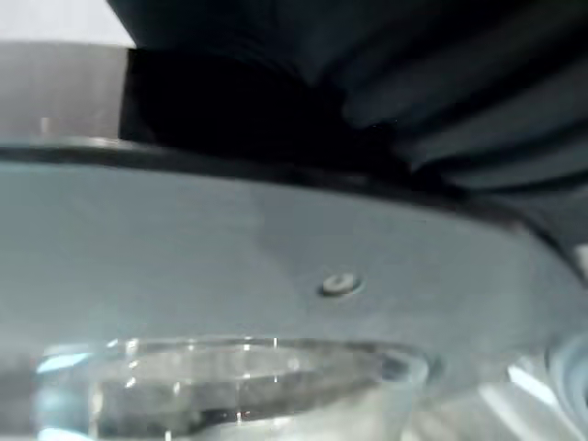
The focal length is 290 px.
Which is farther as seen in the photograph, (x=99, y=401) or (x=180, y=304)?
(x=99, y=401)

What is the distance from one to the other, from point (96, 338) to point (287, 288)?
0.149 ft

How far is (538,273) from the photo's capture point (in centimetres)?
7.6

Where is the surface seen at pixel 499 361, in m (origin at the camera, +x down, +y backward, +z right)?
(0.050, -0.116, 0.080)

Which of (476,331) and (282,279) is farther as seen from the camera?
(476,331)

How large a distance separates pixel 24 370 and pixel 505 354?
0.502 ft

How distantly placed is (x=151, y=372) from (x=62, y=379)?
0.070 ft

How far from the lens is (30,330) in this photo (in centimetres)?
6.1

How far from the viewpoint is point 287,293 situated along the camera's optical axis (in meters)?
0.067

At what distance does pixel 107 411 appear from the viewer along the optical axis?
3.54 inches

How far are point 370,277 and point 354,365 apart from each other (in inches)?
1.82

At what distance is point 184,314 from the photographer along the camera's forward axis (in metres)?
0.066

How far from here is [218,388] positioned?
9.3cm

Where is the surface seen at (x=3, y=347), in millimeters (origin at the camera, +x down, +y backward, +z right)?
(25, -64, -67)

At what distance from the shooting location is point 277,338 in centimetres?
7.9

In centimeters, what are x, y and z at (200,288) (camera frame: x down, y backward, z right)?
(1.1, -6.2, -2.1)

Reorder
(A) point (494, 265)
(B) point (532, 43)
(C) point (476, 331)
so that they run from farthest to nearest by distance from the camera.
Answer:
(C) point (476, 331)
(A) point (494, 265)
(B) point (532, 43)

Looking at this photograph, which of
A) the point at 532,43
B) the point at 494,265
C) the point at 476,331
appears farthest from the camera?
the point at 476,331

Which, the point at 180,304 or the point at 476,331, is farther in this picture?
the point at 476,331

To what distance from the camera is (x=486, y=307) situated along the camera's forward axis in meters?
0.085

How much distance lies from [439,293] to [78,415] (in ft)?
0.371

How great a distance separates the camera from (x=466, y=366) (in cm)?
11.6

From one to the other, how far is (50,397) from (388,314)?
9.6 cm
